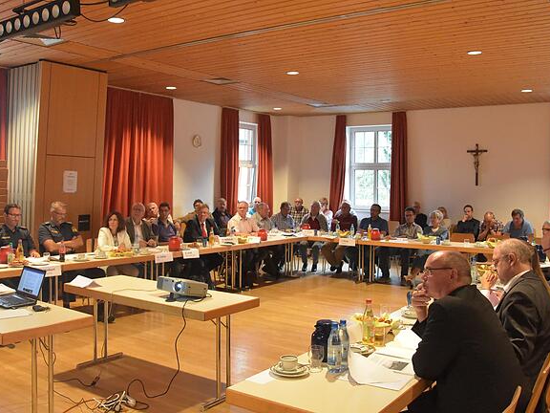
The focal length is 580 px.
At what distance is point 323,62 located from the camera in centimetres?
709

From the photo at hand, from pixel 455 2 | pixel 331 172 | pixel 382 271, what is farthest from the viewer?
pixel 331 172

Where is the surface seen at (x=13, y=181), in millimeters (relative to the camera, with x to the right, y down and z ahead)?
(-3452, -334, 7605)

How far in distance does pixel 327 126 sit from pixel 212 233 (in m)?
5.61

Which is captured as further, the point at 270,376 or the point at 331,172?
the point at 331,172

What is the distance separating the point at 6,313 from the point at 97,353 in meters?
1.64

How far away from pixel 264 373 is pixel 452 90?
752 cm

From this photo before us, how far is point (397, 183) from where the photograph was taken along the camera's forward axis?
11.6 meters

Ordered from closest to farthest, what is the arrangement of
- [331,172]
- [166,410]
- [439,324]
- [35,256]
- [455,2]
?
[439,324] < [166,410] < [455,2] < [35,256] < [331,172]

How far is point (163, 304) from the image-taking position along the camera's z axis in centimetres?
378

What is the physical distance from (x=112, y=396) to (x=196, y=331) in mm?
1897

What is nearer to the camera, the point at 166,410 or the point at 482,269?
the point at 166,410

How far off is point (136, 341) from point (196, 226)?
2861 millimetres

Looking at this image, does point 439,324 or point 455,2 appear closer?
point 439,324

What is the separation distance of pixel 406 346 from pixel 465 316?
2.45 ft

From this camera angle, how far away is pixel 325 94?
949cm

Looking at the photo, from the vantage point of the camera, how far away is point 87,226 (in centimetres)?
795

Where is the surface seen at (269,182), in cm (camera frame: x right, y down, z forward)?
(-11, -52, 1241)

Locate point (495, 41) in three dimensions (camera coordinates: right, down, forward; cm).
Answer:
(220, -165, 595)

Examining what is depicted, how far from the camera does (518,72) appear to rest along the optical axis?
7.56 m

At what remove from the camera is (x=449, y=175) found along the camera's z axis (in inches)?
443

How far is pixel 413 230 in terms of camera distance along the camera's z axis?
31.0 feet

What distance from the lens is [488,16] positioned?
5.12m
